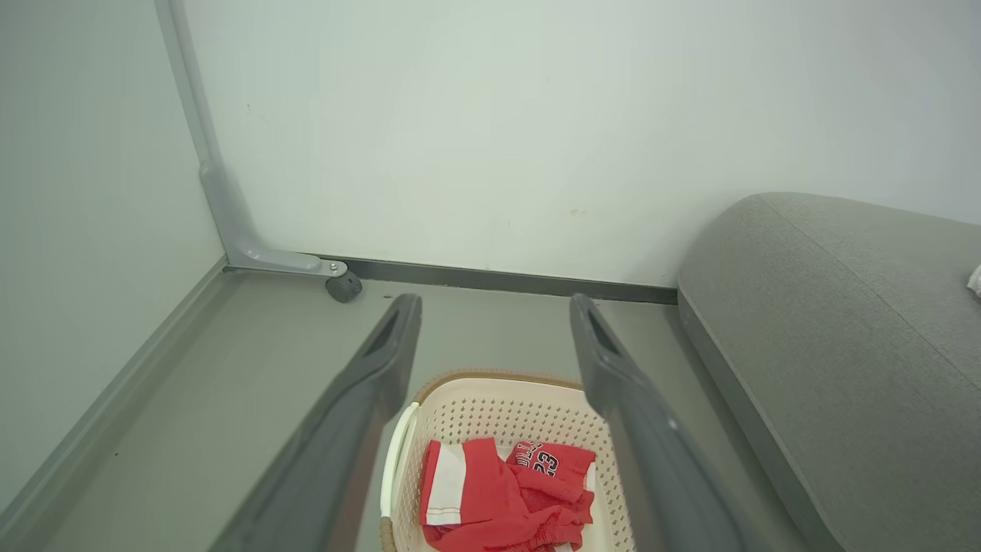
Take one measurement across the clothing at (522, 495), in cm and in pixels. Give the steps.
Physical span ≈ 21.9 cm
Endpoints: (421, 495), (592, 495)
Span in pixels = 592 − 421 = 171 px
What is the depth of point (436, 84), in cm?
53.9
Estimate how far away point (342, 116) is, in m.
0.560
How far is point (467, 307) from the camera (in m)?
0.733
